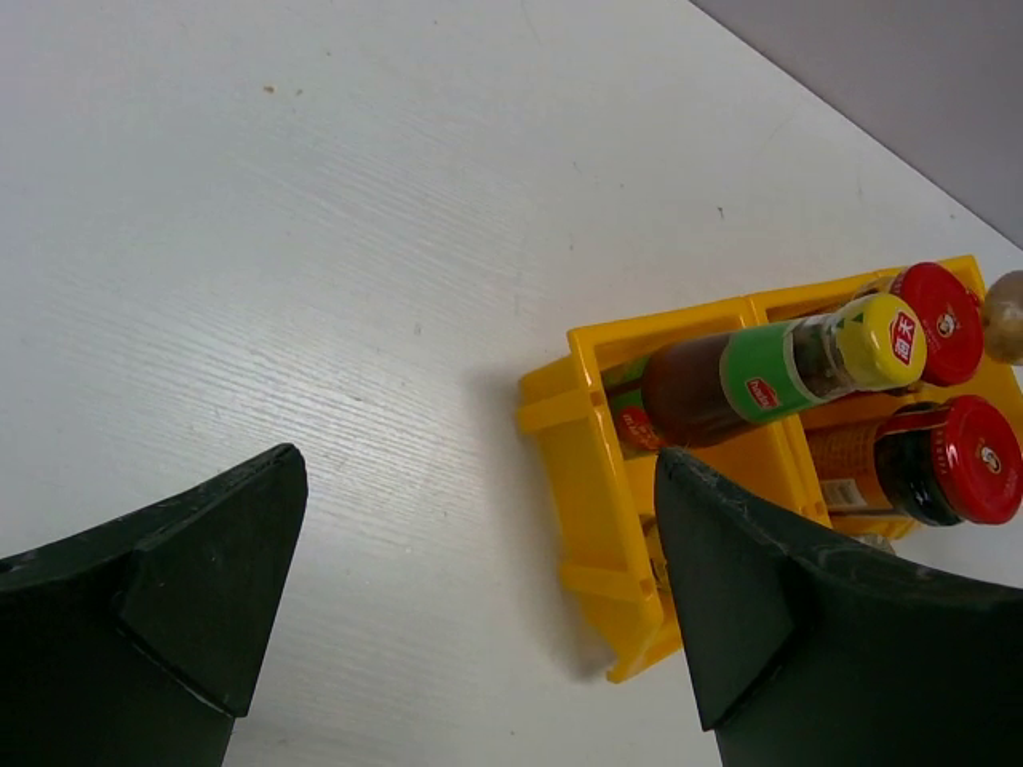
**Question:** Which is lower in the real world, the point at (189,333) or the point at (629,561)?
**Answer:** the point at (189,333)

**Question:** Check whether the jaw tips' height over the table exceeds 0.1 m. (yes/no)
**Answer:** yes

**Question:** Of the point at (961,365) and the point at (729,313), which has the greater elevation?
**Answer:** the point at (961,365)

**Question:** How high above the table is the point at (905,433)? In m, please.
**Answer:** roughly 0.115 m

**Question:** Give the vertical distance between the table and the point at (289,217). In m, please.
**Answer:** roughly 0.000 m

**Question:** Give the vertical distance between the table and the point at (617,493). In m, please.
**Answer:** roughly 0.076 m

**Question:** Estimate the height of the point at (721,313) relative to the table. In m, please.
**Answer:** roughly 0.077 m

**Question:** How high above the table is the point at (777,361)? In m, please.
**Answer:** roughly 0.154 m

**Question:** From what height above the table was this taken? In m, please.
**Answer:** roughly 0.319 m

